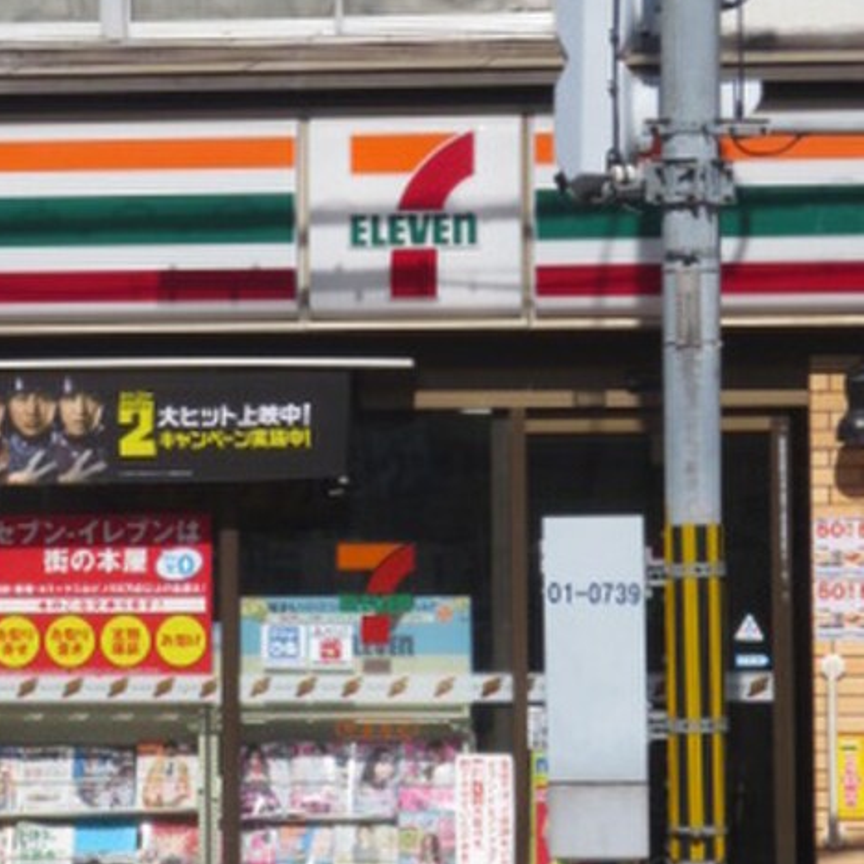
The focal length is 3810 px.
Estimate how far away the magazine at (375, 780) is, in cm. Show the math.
Opposite edges: (375, 742), (375, 820)
Real size ≈ 33.7 cm
Size in pixels = 820 - 742 = 78 px
Depth = focal length × real size / size in pixels = 3810 × 33.7 / 78 = 1646.1 cm
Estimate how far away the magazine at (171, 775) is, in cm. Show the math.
Opposite edges: (167, 746), (167, 814)
Real size ≈ 29.2 cm
Size in pixels = 814 - 746 = 68 px
Depth = focal length × real size / size in pixels = 3810 × 29.2 / 68 = 1636.1 cm
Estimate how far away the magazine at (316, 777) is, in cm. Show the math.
Opposite edges: (313, 745), (313, 819)
Real size ≈ 32.0 cm
Size in pixels = 819 - 745 = 74 px
Depth = focal length × real size / size in pixels = 3810 × 32.0 / 74 = 1647.6 cm
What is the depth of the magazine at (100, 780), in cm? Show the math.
Opposite edges: (104, 747), (104, 814)
Real size ≈ 28.8 cm
Size in pixels = 814 - 747 = 67 px
Depth = focal length × real size / size in pixels = 3810 × 28.8 / 67 = 1637.7 cm
